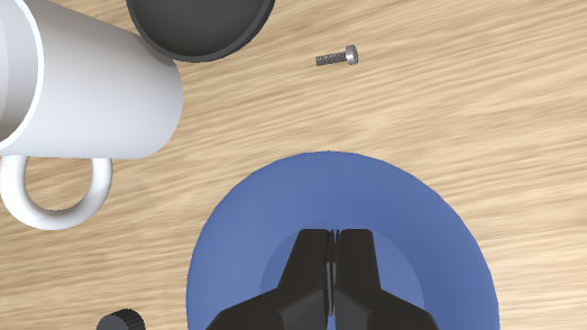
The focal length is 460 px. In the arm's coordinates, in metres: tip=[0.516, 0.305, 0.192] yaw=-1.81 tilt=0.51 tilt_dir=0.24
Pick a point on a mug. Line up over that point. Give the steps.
Mug: at (74, 100)
Where the gripper would land: (401, 219)
Offset right in the picture ≈ -0.133 m
Offset up in the picture ≈ 0.054 m
Picture right, in the arm's axes = (cos(yaw), sin(yaw)) = (cos(-1.81), sin(-1.81)) = (-0.237, -0.972)
Picture up, in the arm's axes = (-sin(yaw), cos(yaw)) = (0.972, -0.237)
Move = offset right · picture right + offset up · picture up = -0.133 · (-0.237, -0.972) + 0.054 · (0.972, -0.237) = (0.084, 0.116) m
Target = tip + move = (0.516, 0.305) + (0.084, 0.116) = (0.600, 0.421) m
Distance to move = √(0.084² + 0.116²) = 0.143 m
Lined up before moving (within 0.02 m)? 0.143 ≥ 0.02, so no
